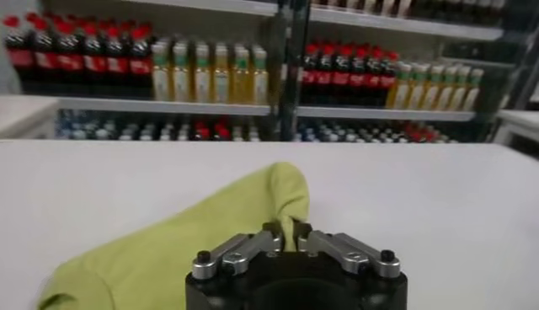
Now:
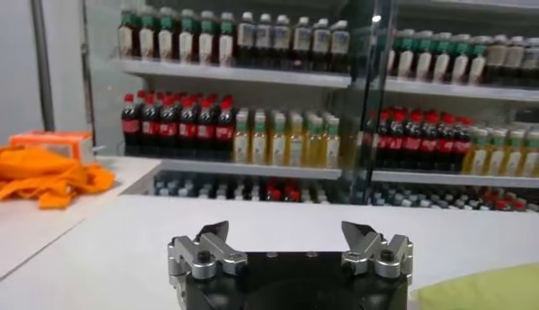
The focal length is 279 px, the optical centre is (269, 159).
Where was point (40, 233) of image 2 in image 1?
out of view
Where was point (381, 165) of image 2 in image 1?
[310, 100]
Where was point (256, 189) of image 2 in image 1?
[185, 128]
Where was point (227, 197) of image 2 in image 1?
[153, 138]
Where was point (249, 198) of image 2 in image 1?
[177, 138]
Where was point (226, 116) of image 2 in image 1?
[139, 47]
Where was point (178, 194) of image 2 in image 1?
[95, 136]
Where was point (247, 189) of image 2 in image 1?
[175, 128]
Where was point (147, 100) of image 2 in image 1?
[38, 26]
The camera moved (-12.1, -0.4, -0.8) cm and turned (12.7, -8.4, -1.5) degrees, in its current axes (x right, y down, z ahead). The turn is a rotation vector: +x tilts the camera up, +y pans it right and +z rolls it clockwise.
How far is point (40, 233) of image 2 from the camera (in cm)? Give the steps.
Match in image 1: out of view, so can't triangulate
Depth: about 41.5 cm
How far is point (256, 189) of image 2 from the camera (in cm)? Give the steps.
Match in image 1: (185, 128)
Lens distortion: small
Corrected for the turn = (185, 128) rotated by (-12.7, 8.4, 1.5) degrees = (228, 189)
Disparity in x = 228 - 256 = -28 px
Pixels from centre = 228 - 269 = -41 px
Depth = (focal length * move right - pixels from centre * move ahead) / disparity = (279 * (-12.1) - (-41) * (-0.8)) / (-28) = (-3375.9 - 32.8) / (-28) = -3408.7 / (-28) = 121.7 cm
